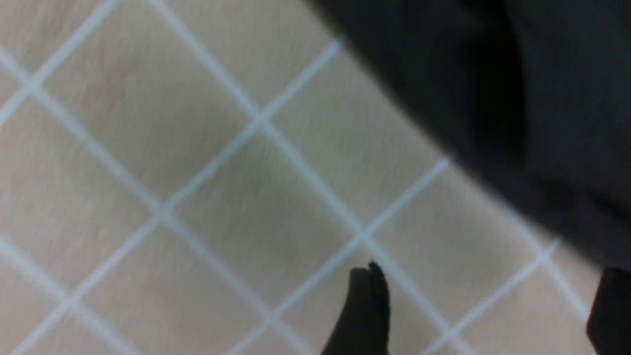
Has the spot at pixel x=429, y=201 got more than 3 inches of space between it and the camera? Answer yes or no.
Yes

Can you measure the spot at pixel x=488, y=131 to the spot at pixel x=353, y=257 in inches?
2.4 inches

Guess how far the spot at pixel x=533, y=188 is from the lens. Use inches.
5.9 inches

